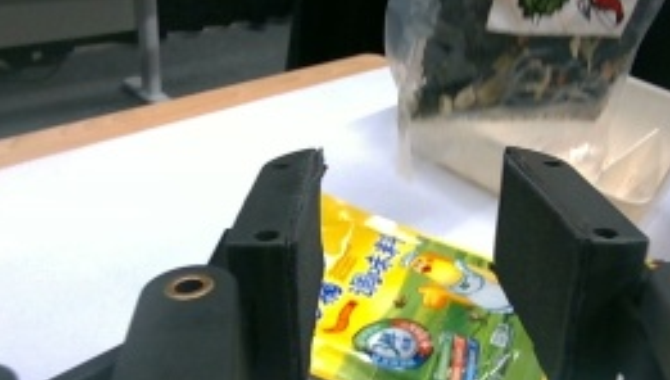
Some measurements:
Please tell me the depth of the surface at <183, 129> as seen from the camera.
490 millimetres.
Where along the depth axis is the surface at <222, 291>, counting from the camera?
78 millimetres.
How far is the surface at <655, 363> from me, looking through this camera?
71 millimetres.
Distance from camera to the surface at <584, 168> minus distance to the surface at <537, 103>: what is it?
193 millimetres.
From the camera, how far is the surface at <68, 332>?
291 millimetres.
Based on this photo, what's the distance between the surface at <463, 83> and the surface at <537, 103>?
53 millimetres.
How far is the surface at <463, 83> from where the picture was taken?
274 millimetres.
Could you tell me how far apart the surface at <584, 168> and the surface at <222, 291> really are?
481 millimetres.
